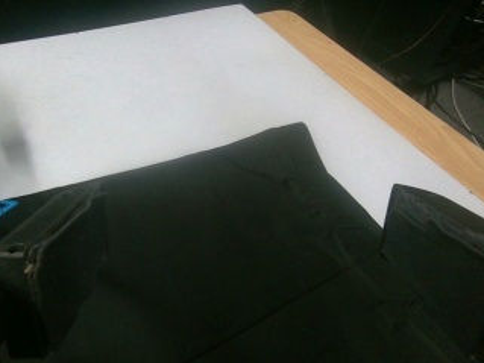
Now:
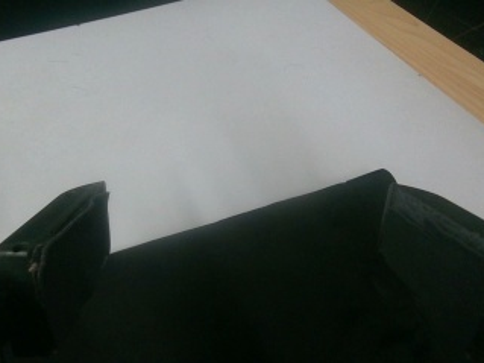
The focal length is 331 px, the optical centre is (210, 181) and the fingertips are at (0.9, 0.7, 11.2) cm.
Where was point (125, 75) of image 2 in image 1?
[116, 68]
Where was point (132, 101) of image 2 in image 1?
[123, 85]
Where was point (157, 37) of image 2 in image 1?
[139, 43]
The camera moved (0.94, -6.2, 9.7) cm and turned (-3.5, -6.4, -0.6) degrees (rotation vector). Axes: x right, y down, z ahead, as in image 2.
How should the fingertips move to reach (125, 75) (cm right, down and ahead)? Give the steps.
In image 1: (116, 68)
Lens distortion: small
Corrected for the turn = (116, 68) rotated by (3.5, 6.4, 0.6) degrees = (155, 47)
Disparity in x = 155 - 125 = 30 px
Pixels from centre = 155 - 210 = -55 px
Depth = (focal length · move right - pixels from centre · move ahead) / disparity = (331 · 0.94 - (-55) · 9.7) / 30 = (311.14 - (-533.5)) / 30 = 844.64 / 30 = 28.2 cm
Right of the camera = (x - centre x) · depth / focal length = (125 - 210) · 28.2 / 331 = -7.2 cm
Down from the camera = (y - centre y) · depth / focal length = (75 - 181) · 28.2 / 331 = -9.0 cm
Offset = (right, down, depth) - fingertips = (-7.2, -9.0, 28.2) - (0.9, 0.7, 11.2) = (-8.1, -9.7, 17.0) cm
Would closing now pinch that exact spot? no
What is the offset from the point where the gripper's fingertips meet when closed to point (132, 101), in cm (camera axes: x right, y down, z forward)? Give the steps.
In image 1: (123, 85)
Lens distortion: small
Corrected for the turn = (123, 85) rotated by (3.5, 6.4, 0.6) degrees = (161, 64)
Disparity in y = 64 - 101 = -37 px
Pixels from centre = 64 - 181 = -117 px
Depth = (focal length · move down - pixels from centre · move ahead) / disparity = (331 · (-6.2) - (-117) · 9.7) / (-37) = (-2052.2 - (-1134.9)) / (-37) = -917.3 / (-37) = 24.8 cm
Right of the camera = (x - centre x) · depth / focal length = (132 - 210) · 24.8 / 331 = -5.8 cm
Down from the camera = (y - centre y) · depth / focal length = (101 - 181) · 24.8 / 331 = -6.0 cm
Offset = (right, down, depth) - fingertips = (-5.8, -6.0, 24.8) - (0.9, 0.7, 11.2) = (-6.7, -6.7, 13.6) cm
Would closing now pinch that exact spot? no
